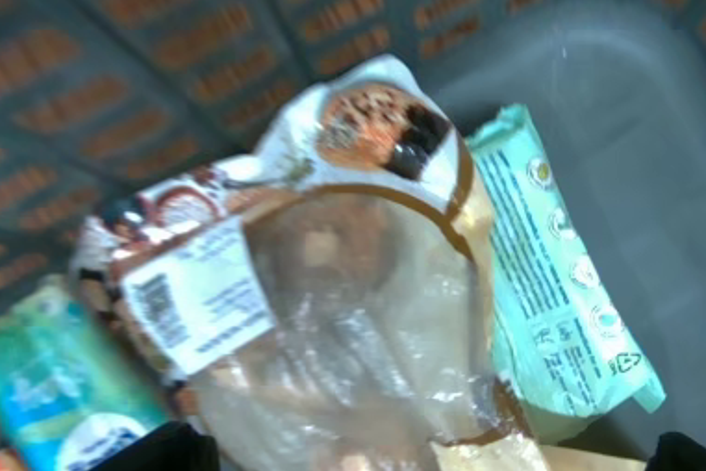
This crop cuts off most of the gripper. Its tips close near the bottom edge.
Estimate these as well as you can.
Are my finger tips less than 8 centimetres off from the grey basket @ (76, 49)? Reply YES or NO. Answer: NO
